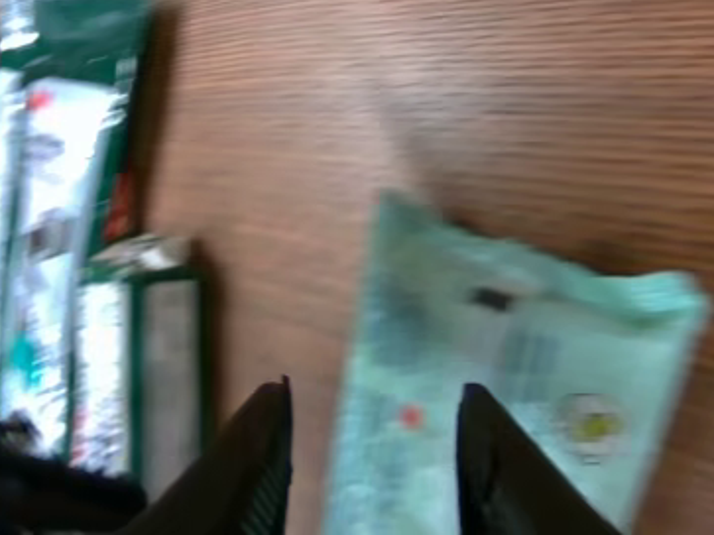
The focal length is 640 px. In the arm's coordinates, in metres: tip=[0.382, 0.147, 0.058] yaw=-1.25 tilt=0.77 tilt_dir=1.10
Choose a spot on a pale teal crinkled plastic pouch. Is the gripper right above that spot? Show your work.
Pale teal crinkled plastic pouch: at (482, 311)
Where the gripper would land: (491, 367)
Error right in the image: about -0.003 m
Error up in the image: about 0.010 m
Image right, in the arm's axes = (cos(yaw), sin(yaw)) = (cos(-1.25), sin(-1.25)) = (0.315, -0.949)
Image up, in the arm's axes = (-sin(yaw), cos(yaw)) = (0.949, 0.315)
Move = error right * image right + error up * image up = -0.003 * (0.315, -0.949) + 0.010 * (0.949, 0.315) = (0.009, 0.006) m
New position = tip + move = (0.382, 0.147) + (0.009, 0.006) = (0.391, 0.153) m
Distance to move = sqrt(0.009^2 + 0.006^2) = 0.011 m
Lined up (within 0.02 m)? 0.011 < 0.02, so yes
